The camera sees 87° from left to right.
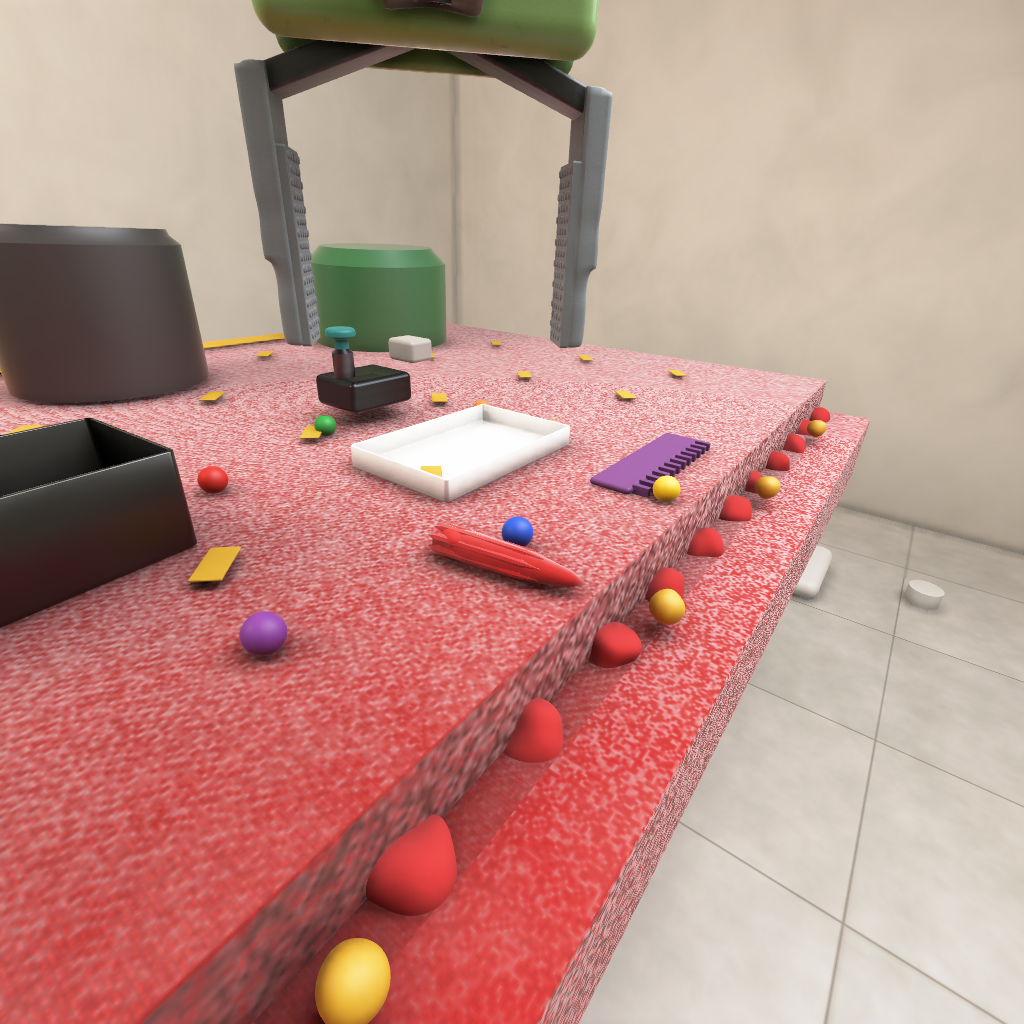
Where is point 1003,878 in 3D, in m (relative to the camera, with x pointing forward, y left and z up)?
(0.928, -0.846, -0.631)

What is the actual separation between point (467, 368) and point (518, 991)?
0.941 metres

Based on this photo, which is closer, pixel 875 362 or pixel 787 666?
pixel 787 666

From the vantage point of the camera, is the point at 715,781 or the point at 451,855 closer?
the point at 451,855

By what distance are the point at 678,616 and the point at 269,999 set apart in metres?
0.328

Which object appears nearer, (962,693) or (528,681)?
(528,681)

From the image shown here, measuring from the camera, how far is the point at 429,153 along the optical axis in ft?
8.698

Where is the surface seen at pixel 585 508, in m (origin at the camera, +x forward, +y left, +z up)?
(0.507, -0.069, 0.003)

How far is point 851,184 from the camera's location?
6.167 feet

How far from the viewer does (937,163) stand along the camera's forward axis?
5.692ft

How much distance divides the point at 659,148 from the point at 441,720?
101.43 inches

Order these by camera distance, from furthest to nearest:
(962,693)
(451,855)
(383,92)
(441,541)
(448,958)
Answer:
(383,92), (962,693), (441,541), (451,855), (448,958)

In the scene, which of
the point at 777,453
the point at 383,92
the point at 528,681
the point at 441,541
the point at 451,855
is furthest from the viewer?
the point at 383,92

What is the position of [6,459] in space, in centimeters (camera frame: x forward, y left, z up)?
(40.9, 38.4, 4.0)

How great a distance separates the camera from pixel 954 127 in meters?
1.685

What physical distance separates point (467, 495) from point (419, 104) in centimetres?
278.3

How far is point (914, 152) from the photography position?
5.768 feet

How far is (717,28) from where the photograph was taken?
1.955 metres

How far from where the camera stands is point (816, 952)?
82.1cm

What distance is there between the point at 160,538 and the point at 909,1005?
113.3 cm

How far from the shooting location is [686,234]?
2.251 metres

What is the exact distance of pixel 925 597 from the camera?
1.609 m

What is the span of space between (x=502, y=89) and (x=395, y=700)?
9.956 feet
